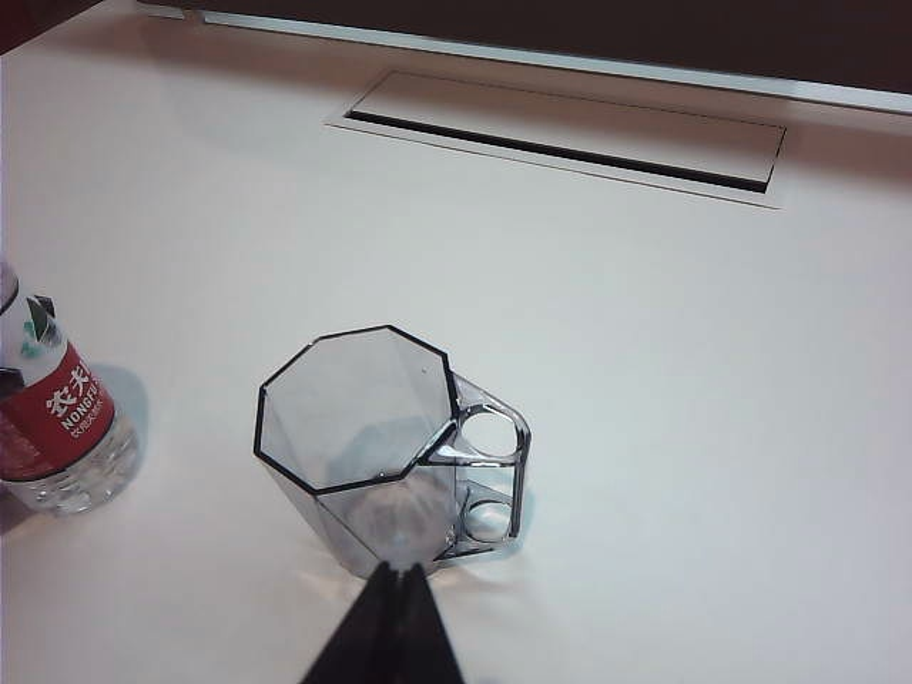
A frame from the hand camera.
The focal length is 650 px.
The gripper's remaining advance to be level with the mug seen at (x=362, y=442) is 18.0 cm.
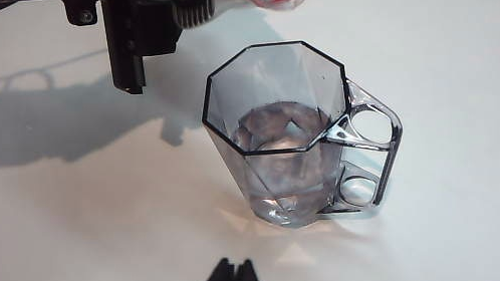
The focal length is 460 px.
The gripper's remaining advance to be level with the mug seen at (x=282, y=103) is 19.0 cm.
